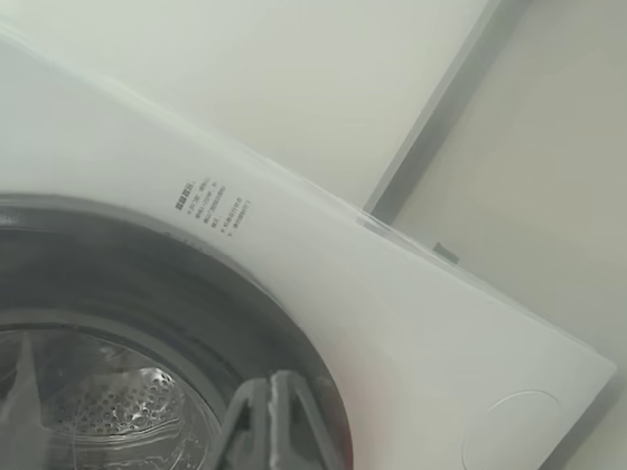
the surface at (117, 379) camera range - 16.6 inches
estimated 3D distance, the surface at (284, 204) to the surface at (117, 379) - 7.6 inches
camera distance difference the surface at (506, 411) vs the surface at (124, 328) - 5.9 inches
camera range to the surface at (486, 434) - 19.6 inches
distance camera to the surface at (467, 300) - 17.8 inches
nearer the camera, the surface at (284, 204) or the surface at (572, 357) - the surface at (284, 204)
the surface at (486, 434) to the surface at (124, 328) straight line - 13.5 inches
